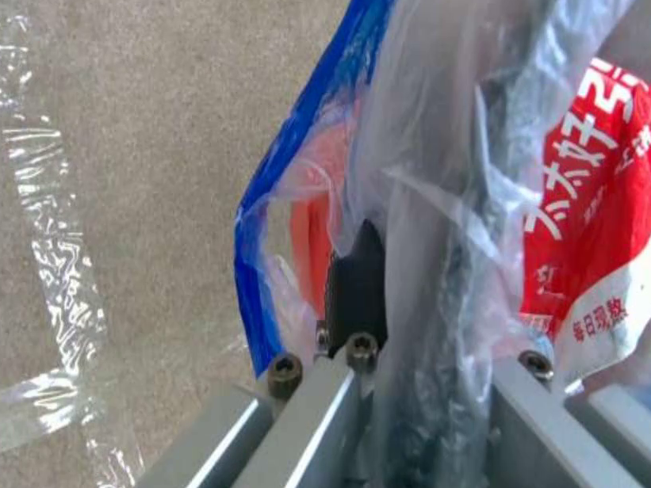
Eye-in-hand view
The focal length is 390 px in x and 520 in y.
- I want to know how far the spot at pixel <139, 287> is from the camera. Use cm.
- 39.7 centimetres
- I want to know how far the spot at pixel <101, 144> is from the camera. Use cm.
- 38.5 centimetres
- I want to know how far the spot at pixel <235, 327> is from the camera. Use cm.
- 42.9 centimetres
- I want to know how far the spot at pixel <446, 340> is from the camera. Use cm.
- 8.1 centimetres
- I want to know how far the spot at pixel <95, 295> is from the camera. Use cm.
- 38.7 centimetres
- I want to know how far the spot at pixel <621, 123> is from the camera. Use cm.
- 12.8 centimetres
